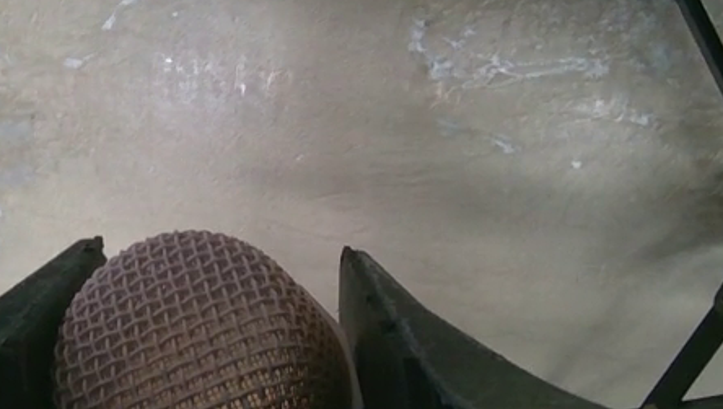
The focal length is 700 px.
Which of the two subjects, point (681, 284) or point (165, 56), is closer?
point (165, 56)

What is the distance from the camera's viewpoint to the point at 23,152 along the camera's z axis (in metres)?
0.223

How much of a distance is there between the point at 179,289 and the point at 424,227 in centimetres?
13.3

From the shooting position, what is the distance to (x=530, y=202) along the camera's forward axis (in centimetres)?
22.5

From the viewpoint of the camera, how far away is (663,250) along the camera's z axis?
232mm

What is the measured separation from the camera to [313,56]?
7.86 inches

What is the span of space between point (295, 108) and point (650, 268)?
12.3cm

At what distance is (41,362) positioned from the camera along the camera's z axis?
0.091 m

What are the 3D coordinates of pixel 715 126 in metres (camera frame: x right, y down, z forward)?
(0.097, -0.022, 0.208)

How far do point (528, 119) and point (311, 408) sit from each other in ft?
0.420

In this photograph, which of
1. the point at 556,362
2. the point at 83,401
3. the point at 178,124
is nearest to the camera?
the point at 83,401

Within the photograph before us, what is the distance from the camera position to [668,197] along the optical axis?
0.221 meters

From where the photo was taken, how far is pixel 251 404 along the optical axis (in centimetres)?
10.1

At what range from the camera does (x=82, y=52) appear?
0.662 feet

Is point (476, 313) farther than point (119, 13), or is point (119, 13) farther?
point (476, 313)

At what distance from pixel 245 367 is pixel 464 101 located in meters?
0.125

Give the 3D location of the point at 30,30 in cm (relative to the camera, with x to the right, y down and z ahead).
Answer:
(-10.1, -5.3, 19.8)

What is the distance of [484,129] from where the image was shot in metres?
0.211

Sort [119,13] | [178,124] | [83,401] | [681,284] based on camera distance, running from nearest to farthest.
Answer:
[83,401], [119,13], [178,124], [681,284]

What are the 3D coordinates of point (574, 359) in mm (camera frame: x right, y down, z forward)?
(72, 53, 260)

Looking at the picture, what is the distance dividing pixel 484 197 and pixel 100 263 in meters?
0.132

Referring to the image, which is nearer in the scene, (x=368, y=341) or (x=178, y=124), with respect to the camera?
(x=368, y=341)

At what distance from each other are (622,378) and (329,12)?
0.166 metres
